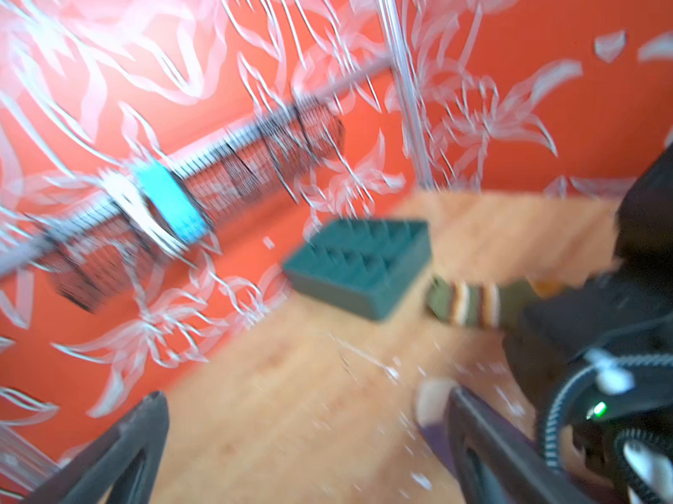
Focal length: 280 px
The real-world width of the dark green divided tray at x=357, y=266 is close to 32.4 cm.
